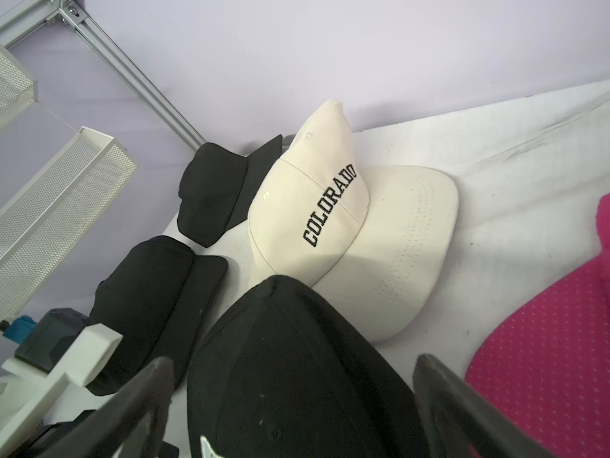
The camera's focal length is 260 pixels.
Input: Depth estimate for the point at (18,276), please.
(A) 98 mm
(B) 230 mm
(C) 352 mm
(D) 150 mm
Output: (C)
Input: Tell me the distance from the camera to the point at (34,274).
(A) 179 mm
(B) 762 mm
(C) 369 mm
Output: (C)
Input: Depth order question: does the point at (160,251) come after the point at (435,297) going away from the camera?
(A) No
(B) Yes
Output: (B)
Input: Camera-to-point at (16,163) range?
(A) 423 mm
(B) 215 mm
Output: (A)
Input: Along the viewing direction, how far away is the point at (318,218)?
(A) 116 mm
(B) 236 mm
(C) 479 mm
Output: (B)
Input: Say the depth of the point at (222,290).
(A) 227 mm
(B) 348 mm
Output: (B)
